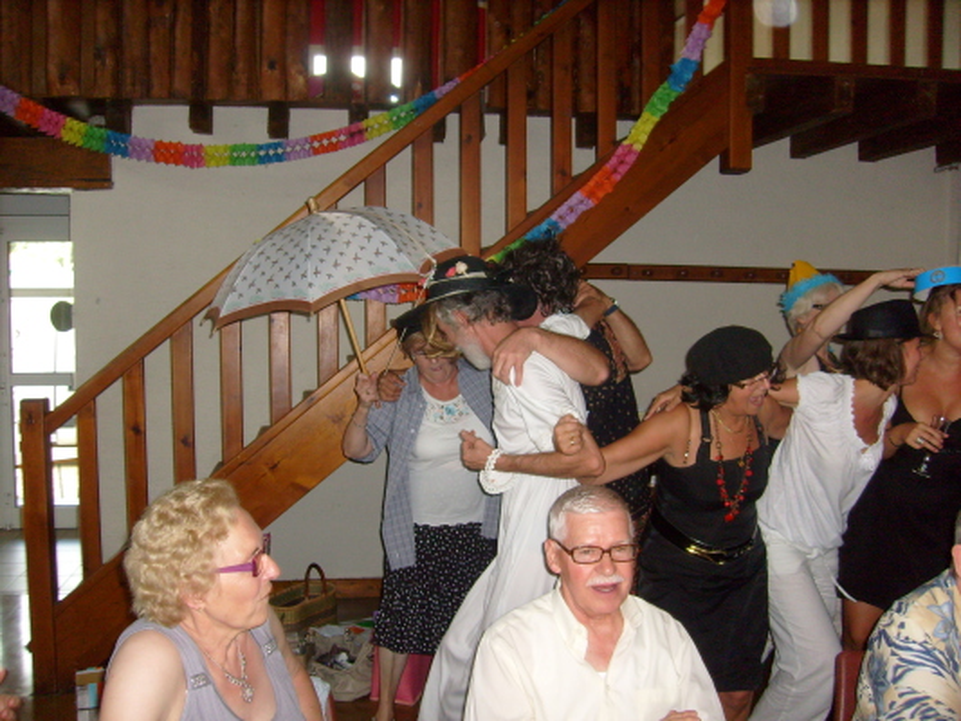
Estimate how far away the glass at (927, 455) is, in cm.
295.0
